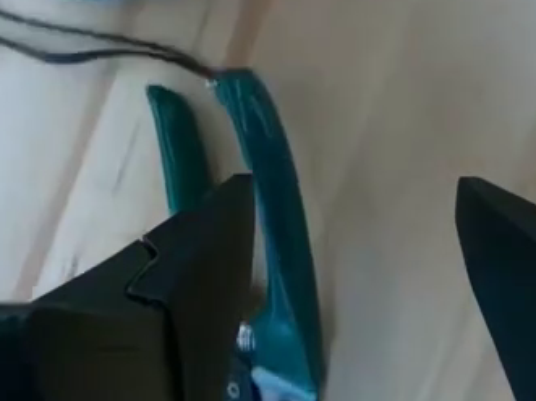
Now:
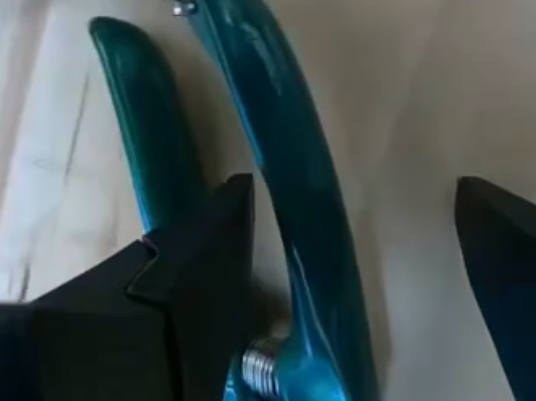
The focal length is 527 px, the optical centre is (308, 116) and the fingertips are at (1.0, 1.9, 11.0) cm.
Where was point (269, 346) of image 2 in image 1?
[250, 318]
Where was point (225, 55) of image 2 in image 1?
[237, 116]
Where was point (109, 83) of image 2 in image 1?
[157, 130]
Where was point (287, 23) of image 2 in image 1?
[277, 99]
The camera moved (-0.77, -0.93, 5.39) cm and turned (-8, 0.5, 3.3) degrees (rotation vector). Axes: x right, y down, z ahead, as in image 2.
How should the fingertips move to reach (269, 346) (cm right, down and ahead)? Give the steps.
In image 1: (250, 318)
Lens distortion: small
With the camera's turn undone = (250, 318) rotated by (8, -0.5, -3.3) degrees = (257, 241)
Disparity in y = 241 − 346 = -105 px
Pixels from centre = 241 − 116 = 125 px
Depth = (focal length × move down − pixels from centre × move ahead) / disparity = (527 × (-0.93) − 125 × 5.39) / (-105) = (-490.11 − 673.75) / (-105) = -1163.86 / (-105) = 11.1 cm
Right of the camera = (x − centre x) × depth / focal length = (269 − 308) × 11.1 / 527 = -0.8 cm
Down from the camera = (y − centre y) × depth / focal length = (346 − 116) × 11.1 / 527 = 4.8 cm
Offset = (right, down, depth) − fingertips = (-0.8, 4.8, 11.1) − (1.0, 1.9, 11.0) = (-1.8, 2.9, 0.1) cm
Between the fingers? no
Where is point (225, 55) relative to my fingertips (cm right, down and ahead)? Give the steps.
In image 1: (237, 116)
Lens distortion: small
With the camera's turn undone = (237, 116) rotated by (8, -0.5, -3.3) degrees = (230, 46)
Disparity in y = 46 − 55 = -9 px, too small to triangulate
Depth by eye ≈ 9.0 cm
Right of the camera = (x − centre x) × depth / focal length = (225 − 308) × 9.0 / 527 = -1.4 cm
Down from the camera = (y − centre y) × depth / focal length = (55 − 116) × 9.0 / 527 = -1.0 cm
Offset = (right, down, depth) − fingertips = (-1.4, -1.0, 9.0) − (1.0, 1.9, 11.0) = (-2.4, -2.9, -2.0) cm
Between the fingers? no
